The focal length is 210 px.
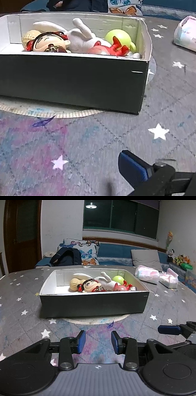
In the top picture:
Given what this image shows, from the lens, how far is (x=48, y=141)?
0.706ft

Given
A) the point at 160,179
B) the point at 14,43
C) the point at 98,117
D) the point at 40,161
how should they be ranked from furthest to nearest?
the point at 14,43 → the point at 98,117 → the point at 40,161 → the point at 160,179

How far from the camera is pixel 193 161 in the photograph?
200 mm

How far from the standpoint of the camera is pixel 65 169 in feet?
0.622

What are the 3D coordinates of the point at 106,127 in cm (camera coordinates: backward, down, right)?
(-23.7, 3.4, 1.0)

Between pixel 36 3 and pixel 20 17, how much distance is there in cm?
112.8

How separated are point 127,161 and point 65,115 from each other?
13.7 centimetres

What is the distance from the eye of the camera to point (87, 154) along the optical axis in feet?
0.675

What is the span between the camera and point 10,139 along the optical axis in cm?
21.3

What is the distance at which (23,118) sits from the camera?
242 mm

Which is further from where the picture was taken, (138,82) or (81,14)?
(81,14)

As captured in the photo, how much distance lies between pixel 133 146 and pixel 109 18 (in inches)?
9.91

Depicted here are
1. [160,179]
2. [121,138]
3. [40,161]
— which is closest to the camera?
[160,179]

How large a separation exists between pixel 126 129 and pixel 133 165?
11.9cm

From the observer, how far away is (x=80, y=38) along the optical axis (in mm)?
332

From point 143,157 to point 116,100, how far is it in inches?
2.95

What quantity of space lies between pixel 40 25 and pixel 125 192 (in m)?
0.331

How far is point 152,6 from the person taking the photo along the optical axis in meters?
1.753

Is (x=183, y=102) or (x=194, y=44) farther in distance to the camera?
(x=194, y=44)

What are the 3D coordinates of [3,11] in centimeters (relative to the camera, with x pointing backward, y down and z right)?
(-231.5, -113.7, -116.6)

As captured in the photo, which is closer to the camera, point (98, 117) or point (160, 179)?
point (160, 179)

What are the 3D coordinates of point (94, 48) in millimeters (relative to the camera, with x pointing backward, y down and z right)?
(-278, -67, -4)

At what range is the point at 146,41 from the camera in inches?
10.57
